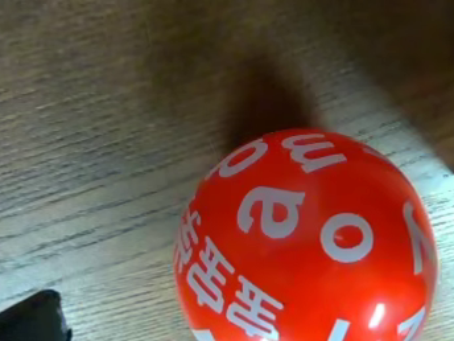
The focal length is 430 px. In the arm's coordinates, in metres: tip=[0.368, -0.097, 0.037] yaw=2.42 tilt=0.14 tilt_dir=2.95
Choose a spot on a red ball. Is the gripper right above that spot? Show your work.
Red ball: at (306, 257)
Going straight down, the gripper lands at: (270, 311)
Offset right in the image ≈ 0.006 m
Offset up in the image ≈ 0.021 m
Image right, in the arm's axes = (cos(yaw), sin(yaw)) = (cos(2.42), sin(2.42)) = (-0.751, 0.661)
Image up, in the arm's axes = (-sin(yaw), cos(yaw)) = (-0.661, -0.751)
Move = offset right · image right + offset up · image up = 0.006 · (-0.751, 0.661) + 0.021 · (-0.661, -0.751) = (-0.018, -0.012) m
New position = tip + move = (0.368, -0.097) + (-0.018, -0.012) = (0.350, -0.109) m
Distance to move = √((-0.018)² + (-0.012)²) = 0.022 m
Lined up (within 0.02 m)? 0.022 ≥ 0.02, so no
